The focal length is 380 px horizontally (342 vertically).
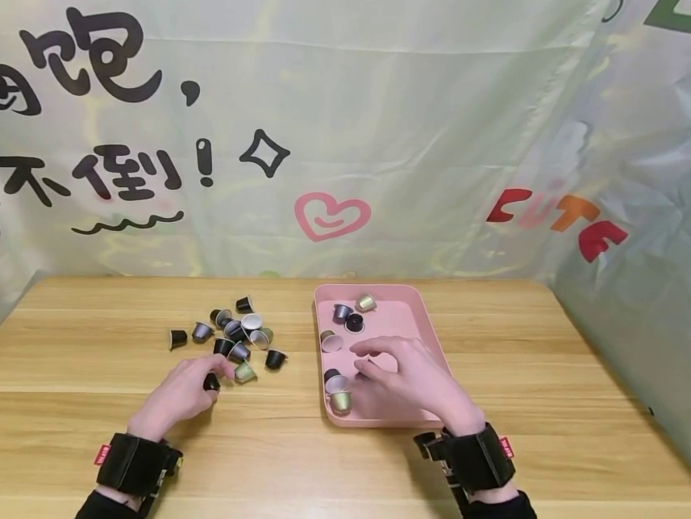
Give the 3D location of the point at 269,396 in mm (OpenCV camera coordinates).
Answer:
(-111, 222, 542)

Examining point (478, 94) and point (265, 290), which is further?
point (265, 290)

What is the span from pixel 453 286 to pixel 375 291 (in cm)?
17.9

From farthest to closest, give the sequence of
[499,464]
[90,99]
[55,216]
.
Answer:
1. [55,216]
2. [90,99]
3. [499,464]

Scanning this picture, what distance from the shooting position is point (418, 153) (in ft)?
1.791

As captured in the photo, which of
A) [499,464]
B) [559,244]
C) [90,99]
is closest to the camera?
[499,464]

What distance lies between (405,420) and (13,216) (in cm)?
70.5

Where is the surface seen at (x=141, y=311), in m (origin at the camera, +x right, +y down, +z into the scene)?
(-0.369, 0.105, 0.640)

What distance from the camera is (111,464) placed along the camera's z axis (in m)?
0.354

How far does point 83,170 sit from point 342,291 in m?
0.479

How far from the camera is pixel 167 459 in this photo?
0.380m

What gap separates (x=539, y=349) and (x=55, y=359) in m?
0.785

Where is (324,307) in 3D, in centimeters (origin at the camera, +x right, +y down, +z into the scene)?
(-3.9, 9.5, 68.2)

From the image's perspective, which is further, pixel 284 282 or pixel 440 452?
pixel 284 282

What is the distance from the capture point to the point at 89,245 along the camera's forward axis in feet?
2.057

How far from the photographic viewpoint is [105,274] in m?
0.697

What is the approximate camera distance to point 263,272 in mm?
743

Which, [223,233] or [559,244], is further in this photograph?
[559,244]

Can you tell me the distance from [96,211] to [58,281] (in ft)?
0.778

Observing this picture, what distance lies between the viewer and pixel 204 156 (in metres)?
0.515

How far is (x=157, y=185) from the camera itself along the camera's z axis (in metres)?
0.538

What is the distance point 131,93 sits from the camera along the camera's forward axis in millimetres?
430

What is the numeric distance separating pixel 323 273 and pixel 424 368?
0.365m
